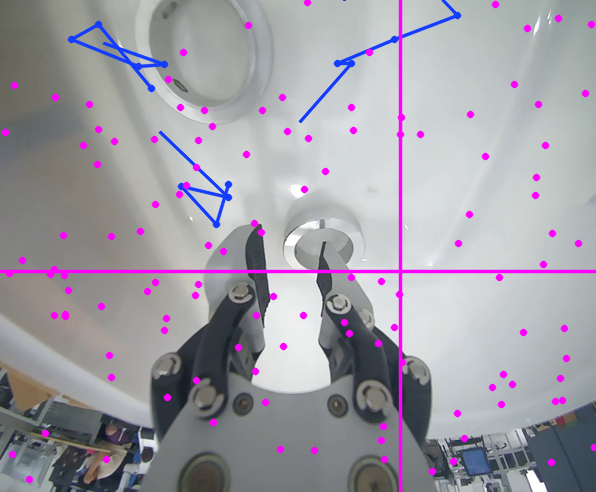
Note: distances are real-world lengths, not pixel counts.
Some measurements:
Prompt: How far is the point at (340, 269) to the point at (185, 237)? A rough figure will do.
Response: approx. 105 mm

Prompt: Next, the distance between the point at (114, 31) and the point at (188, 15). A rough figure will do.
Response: approx. 34 mm

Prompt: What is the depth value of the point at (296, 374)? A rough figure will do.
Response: approx. 314 mm

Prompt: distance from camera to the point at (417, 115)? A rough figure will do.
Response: approx. 96 mm

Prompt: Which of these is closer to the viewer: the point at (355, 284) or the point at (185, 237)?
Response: the point at (355, 284)

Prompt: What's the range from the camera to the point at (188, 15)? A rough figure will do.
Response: approx. 75 mm

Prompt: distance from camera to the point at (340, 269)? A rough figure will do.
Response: approx. 108 mm

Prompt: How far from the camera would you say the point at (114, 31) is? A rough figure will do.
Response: approx. 80 mm

